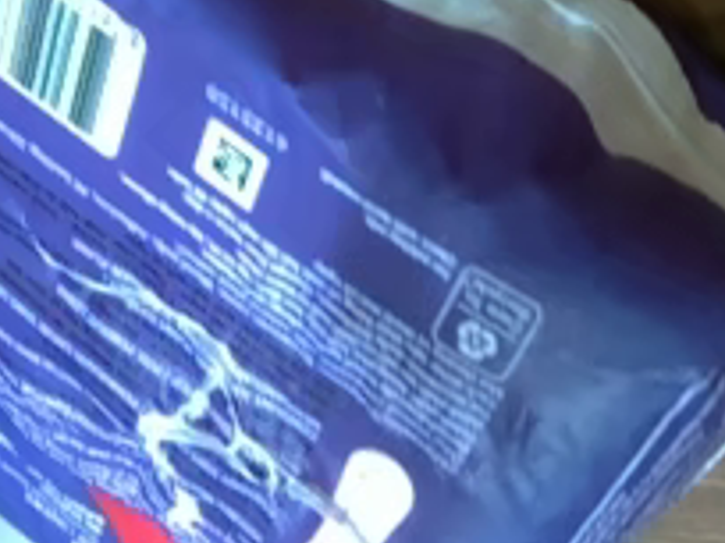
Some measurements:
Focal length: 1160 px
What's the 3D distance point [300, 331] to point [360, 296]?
1.1 cm
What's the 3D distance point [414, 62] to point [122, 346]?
5.7 cm
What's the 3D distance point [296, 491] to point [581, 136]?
5.9 cm
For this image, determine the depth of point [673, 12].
15.4 cm
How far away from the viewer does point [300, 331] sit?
13.8 cm
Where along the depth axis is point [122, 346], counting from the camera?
15.7 cm
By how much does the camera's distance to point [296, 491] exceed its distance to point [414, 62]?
2.4 cm
